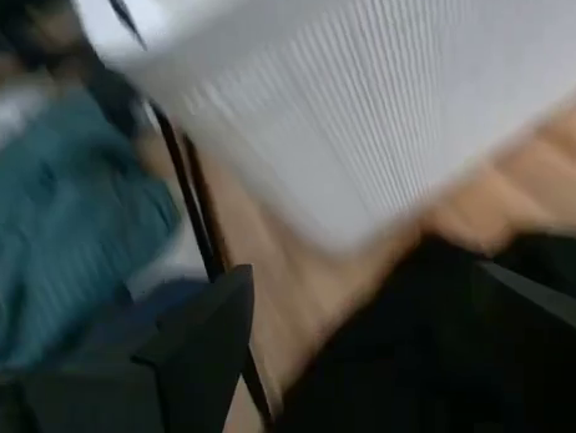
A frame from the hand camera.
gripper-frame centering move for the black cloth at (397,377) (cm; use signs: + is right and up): [3.2, -13.2]
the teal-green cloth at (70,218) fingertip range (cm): 27.6
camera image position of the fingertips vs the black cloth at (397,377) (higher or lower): higher
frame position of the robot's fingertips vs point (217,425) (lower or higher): higher
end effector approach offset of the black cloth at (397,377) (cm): 10.4
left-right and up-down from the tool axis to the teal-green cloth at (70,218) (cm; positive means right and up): [-20.3, -5.5]
